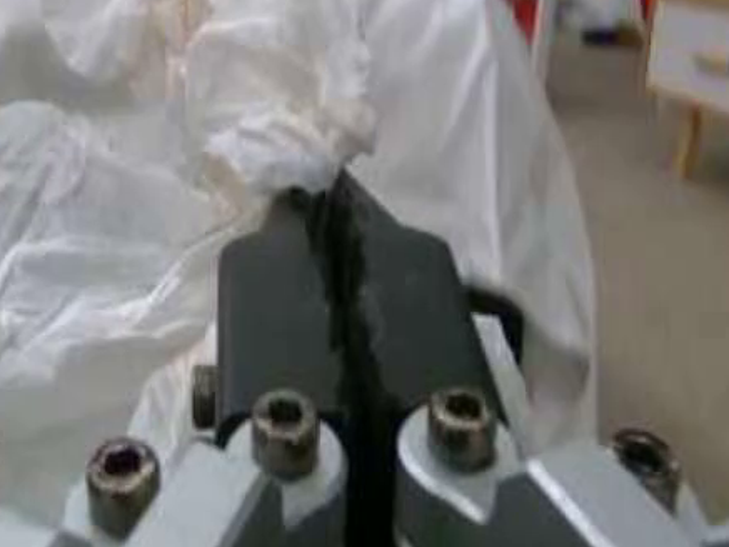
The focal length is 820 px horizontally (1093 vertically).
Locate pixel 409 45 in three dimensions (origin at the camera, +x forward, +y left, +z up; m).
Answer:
(0.603, -0.031, 0.126)

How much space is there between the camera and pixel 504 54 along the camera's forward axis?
665 millimetres

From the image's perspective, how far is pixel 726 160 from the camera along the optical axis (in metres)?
2.493

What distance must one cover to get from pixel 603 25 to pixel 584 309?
11.634ft

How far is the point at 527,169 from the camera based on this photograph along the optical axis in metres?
0.674

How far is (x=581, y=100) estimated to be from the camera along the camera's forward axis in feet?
10.094

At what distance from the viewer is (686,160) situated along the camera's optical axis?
7.605 feet

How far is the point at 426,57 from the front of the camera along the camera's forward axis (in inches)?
23.92

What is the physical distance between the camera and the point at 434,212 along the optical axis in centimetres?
61.5

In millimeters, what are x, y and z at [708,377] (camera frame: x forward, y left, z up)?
(1417, -548, -125)

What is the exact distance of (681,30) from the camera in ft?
7.343
